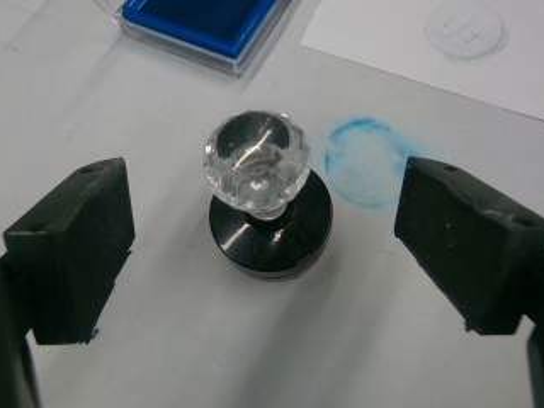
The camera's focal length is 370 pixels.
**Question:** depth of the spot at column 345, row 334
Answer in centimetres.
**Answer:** The spot at column 345, row 334 sits about 16.0 centimetres away.

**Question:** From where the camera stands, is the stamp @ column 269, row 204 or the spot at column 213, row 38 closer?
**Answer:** It's the stamp @ column 269, row 204.

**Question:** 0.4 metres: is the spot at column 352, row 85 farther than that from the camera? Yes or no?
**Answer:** no

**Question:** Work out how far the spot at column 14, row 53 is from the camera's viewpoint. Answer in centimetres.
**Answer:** Its depth is about 23.2 centimetres.

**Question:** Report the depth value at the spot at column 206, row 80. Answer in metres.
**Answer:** I'd say 0.212 metres.

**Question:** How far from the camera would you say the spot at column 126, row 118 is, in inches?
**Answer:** 8.1 inches, roughly.

